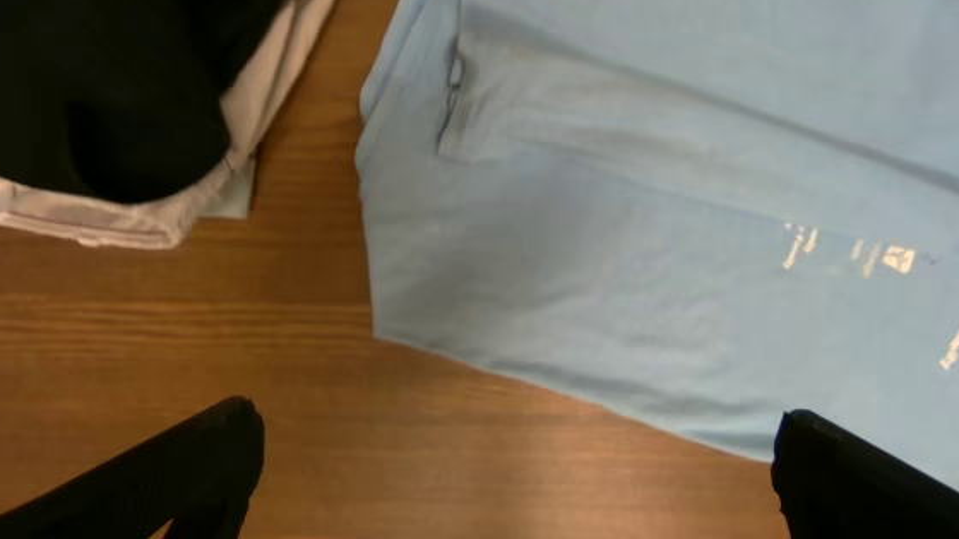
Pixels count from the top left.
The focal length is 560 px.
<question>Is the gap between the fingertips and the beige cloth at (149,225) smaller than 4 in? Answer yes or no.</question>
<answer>No</answer>
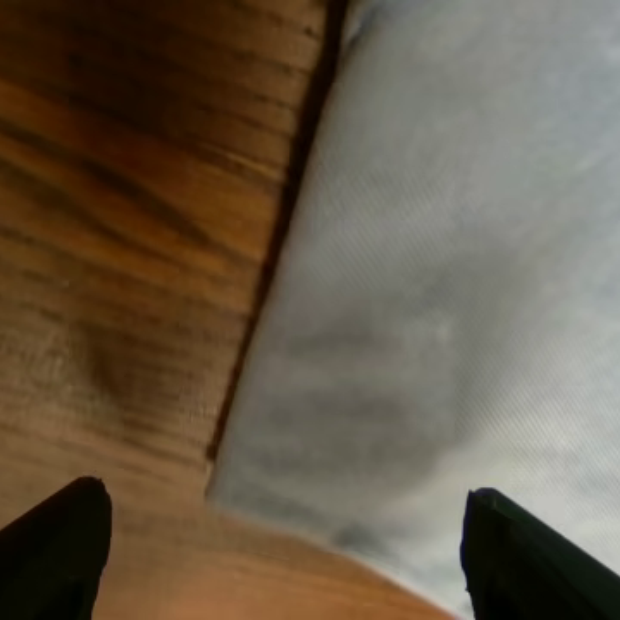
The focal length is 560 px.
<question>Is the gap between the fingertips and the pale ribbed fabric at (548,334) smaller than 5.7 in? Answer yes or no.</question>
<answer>Yes</answer>
